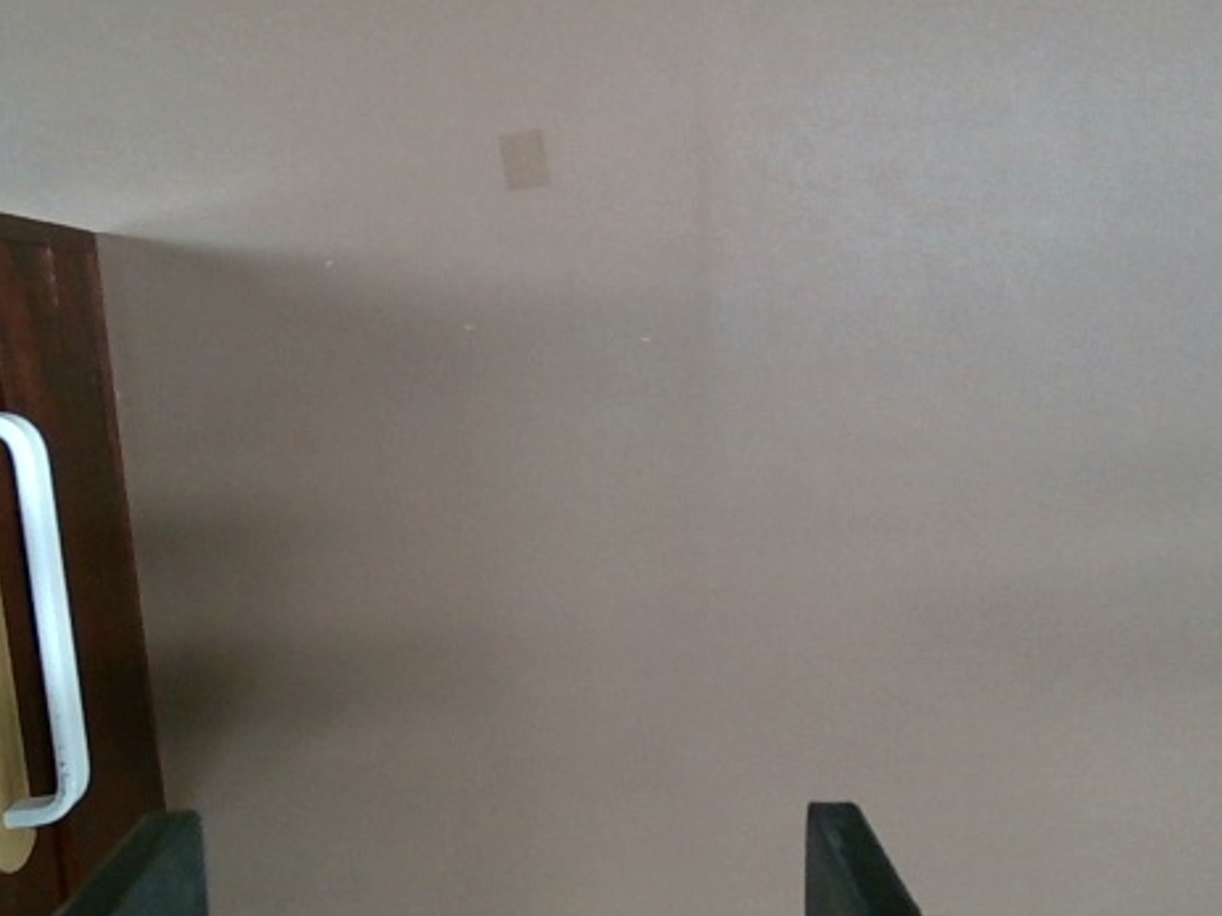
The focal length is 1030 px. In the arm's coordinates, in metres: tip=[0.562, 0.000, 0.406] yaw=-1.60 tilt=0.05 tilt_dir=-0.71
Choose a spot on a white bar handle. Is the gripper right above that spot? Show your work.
White bar handle: pixel (14, 431)
Spot straight below the gripper: (525, 451)
Offset right in the image: about -0.198 m
Offset up in the image: about 0.030 m
Image right, in the arm's axes = (cos(yaw), sin(yaw)) = (cos(-1.60), sin(-1.60)) = (-0.029, -1.000)
Image up, in the arm's axes = (-sin(yaw), cos(yaw)) = (1.000, -0.029)
Move = offset right * image right + offset up * image up = -0.198 * (-0.029, -1.000) + 0.030 * (1.000, -0.029) = (0.036, 0.197) m
New position = tip + move = (0.562, 0.000) + (0.036, 0.197) = (0.598, 0.197) m
Distance to move = sqrt(0.036^2 + 0.197^2) = 0.200 m
Lined up (within 0.02 m)? 0.200 >= 0.02, so no
